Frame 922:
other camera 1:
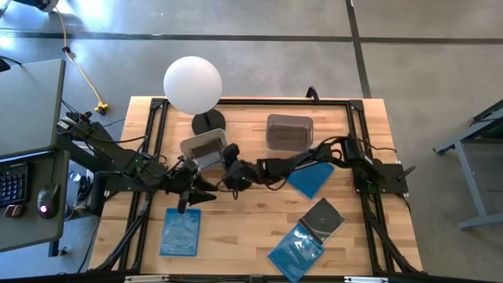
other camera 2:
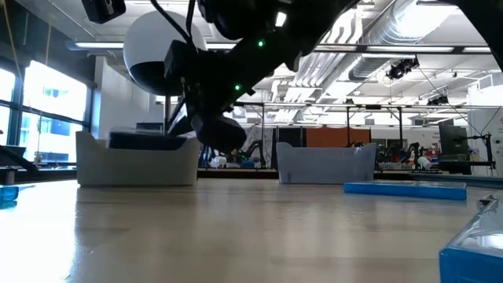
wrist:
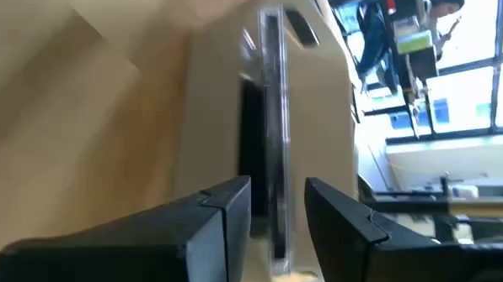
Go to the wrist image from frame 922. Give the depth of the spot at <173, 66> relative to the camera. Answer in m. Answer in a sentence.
Looking through the camera, the spot at <173, 66> is about 0.18 metres away.
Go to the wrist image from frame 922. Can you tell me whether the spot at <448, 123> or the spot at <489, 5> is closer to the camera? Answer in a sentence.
Weighing the spot at <448, 123> against the spot at <489, 5> for camera distance, the nearer is the spot at <489, 5>.
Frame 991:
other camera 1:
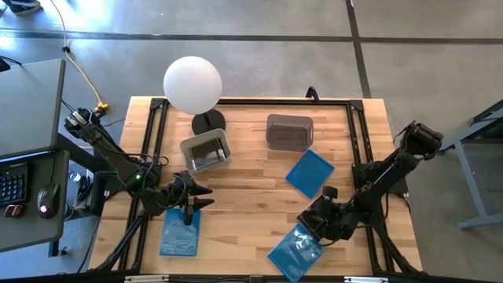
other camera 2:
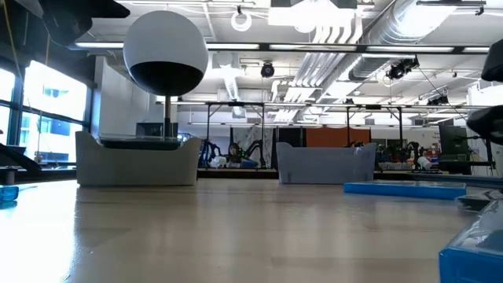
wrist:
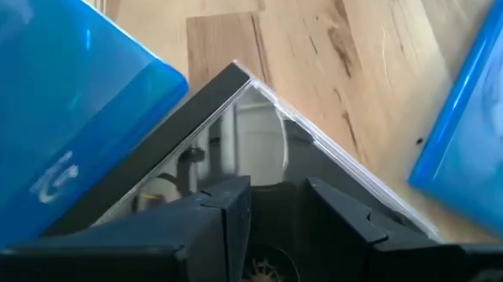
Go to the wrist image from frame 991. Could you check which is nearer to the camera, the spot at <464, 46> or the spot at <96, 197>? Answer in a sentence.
Out of the spot at <464, 46> and the spot at <96, 197>, closest to the camera is the spot at <96, 197>.
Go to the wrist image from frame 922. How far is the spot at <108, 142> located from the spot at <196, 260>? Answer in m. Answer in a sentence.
The Euclidean distance from the spot at <108, 142> to the spot at <196, 260> measures 0.12 metres.
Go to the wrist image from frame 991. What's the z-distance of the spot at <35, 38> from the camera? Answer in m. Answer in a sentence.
The z-distance from the camera to the spot at <35, 38> is 0.14 metres.
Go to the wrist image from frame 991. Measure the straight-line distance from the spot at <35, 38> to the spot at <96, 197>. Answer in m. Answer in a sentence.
The segment joining the spot at <35, 38> and the spot at <96, 197> has a length of 0.09 metres.
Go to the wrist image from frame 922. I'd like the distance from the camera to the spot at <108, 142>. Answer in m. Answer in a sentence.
Relative to the camera, the spot at <108, 142> sits at a depth of 0.14 metres.
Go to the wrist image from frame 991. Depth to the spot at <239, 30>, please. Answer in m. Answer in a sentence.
Measured from the camera, the spot at <239, 30> is 0.15 metres away.
